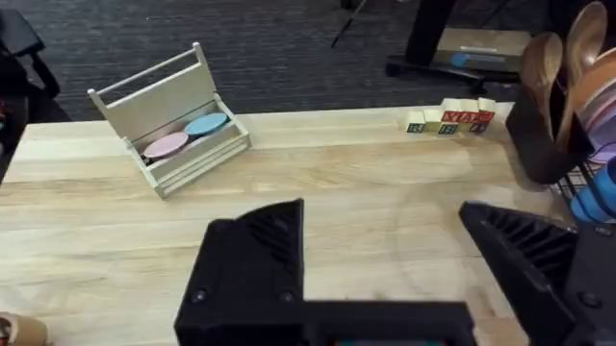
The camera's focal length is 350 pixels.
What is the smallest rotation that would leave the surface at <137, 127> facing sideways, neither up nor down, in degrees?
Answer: 7
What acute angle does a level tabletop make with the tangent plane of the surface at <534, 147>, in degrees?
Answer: 88
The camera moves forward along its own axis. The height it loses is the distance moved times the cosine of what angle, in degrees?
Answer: 32
